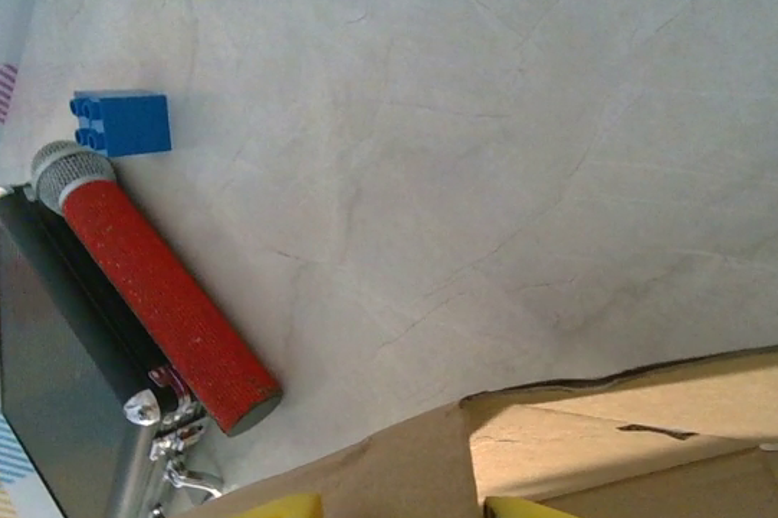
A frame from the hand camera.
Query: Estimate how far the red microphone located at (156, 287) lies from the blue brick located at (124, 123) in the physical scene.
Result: around 0.094m
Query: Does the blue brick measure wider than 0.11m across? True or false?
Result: false
